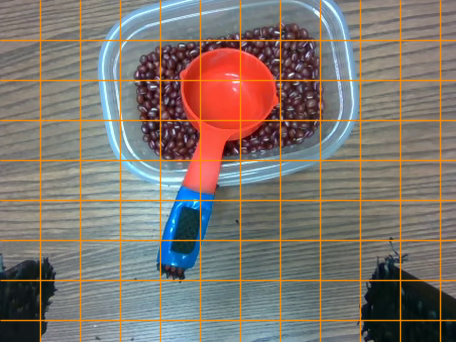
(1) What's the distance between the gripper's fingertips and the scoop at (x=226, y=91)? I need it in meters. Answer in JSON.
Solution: {"result_m": 0.169}
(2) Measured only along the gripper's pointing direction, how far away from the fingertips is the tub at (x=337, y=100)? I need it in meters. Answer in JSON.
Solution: {"result_m": 0.133}
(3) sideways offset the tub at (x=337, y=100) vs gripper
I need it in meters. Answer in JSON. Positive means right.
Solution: {"right_m": 0.078}
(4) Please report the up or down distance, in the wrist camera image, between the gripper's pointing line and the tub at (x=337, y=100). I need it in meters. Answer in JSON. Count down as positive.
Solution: {"down_m": -0.019}
